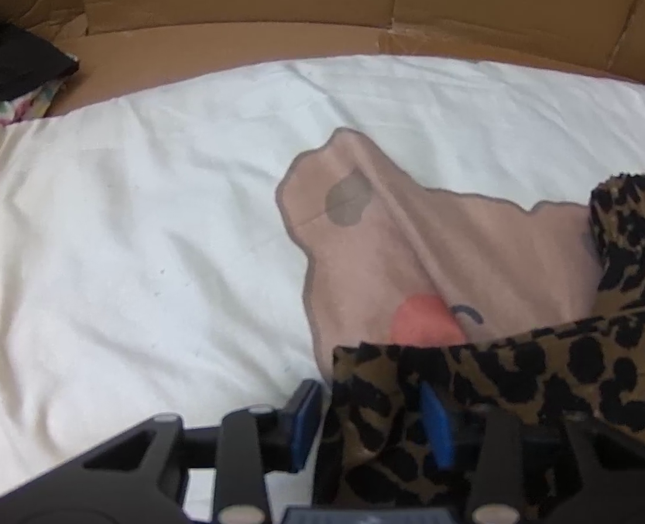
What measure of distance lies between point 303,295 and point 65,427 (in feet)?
0.369

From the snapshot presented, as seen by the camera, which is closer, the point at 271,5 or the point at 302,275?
the point at 302,275

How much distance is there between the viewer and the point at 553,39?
313 millimetres

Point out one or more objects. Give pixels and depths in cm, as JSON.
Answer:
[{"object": "cream bed sheet", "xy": [110, 237], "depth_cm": 18.2}]

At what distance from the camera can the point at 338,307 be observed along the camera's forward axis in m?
0.171

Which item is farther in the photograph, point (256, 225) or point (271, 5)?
point (271, 5)

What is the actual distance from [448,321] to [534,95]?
0.196 metres

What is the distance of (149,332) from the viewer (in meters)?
0.161

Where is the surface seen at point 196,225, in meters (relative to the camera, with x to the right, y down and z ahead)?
(-0.056, -0.016, 0.186)

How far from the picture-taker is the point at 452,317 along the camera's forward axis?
168mm

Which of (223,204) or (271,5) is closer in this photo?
(223,204)

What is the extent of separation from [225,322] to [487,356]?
3.90 inches

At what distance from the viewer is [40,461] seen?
130mm

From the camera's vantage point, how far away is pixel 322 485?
0.125 metres

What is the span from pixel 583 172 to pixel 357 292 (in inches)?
6.35

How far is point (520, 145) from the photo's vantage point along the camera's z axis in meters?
0.228

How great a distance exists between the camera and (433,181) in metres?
0.206

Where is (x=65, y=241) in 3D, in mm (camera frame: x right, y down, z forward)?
(-123, -11, 180)
